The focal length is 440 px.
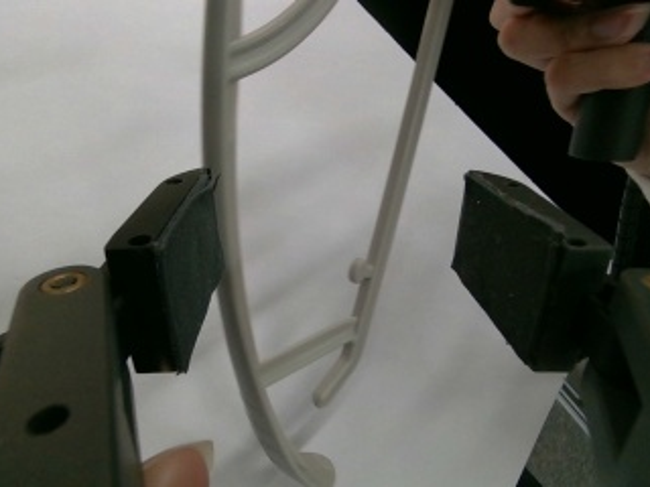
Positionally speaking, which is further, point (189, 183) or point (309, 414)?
point (309, 414)

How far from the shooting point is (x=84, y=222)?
227 millimetres

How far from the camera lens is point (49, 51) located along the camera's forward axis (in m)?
0.278

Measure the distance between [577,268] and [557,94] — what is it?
13.0cm

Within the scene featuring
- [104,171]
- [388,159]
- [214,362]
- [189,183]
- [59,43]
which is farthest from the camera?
[388,159]

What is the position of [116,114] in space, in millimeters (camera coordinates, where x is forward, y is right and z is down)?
(276, -133, -82)

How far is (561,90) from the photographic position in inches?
6.96

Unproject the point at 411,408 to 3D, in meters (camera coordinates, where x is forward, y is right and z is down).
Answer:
(0.261, 0.051, 0.098)

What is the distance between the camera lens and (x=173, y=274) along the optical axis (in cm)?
8.0

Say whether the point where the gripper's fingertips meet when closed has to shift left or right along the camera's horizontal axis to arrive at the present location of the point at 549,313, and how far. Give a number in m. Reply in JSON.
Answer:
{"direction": "right", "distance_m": 0.040}

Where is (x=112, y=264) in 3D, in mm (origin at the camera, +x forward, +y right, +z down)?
(75, -37, 4)

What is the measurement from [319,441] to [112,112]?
0.762ft

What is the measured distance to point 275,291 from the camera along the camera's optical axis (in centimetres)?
26.1

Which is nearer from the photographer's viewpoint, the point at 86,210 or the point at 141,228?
the point at 141,228

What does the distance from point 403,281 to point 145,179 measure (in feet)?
0.606

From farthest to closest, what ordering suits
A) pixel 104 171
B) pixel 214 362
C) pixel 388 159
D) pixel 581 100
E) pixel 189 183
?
pixel 388 159, pixel 104 171, pixel 214 362, pixel 581 100, pixel 189 183

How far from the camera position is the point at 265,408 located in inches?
7.11

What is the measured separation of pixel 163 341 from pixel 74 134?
224 mm

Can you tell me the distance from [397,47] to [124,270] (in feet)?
1.756

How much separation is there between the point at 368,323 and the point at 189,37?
0.270 m

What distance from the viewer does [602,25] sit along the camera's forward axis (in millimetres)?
155

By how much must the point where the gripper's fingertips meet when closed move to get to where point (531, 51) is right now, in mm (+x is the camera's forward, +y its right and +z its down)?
(76, 83, -75)

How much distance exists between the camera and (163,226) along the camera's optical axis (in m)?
0.080

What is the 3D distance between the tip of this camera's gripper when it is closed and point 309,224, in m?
0.197

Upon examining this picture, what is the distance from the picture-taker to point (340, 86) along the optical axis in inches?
16.73

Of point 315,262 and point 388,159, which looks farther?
point 388,159

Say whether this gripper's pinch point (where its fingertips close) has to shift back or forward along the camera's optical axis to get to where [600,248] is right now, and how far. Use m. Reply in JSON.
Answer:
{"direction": "back", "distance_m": 0.029}
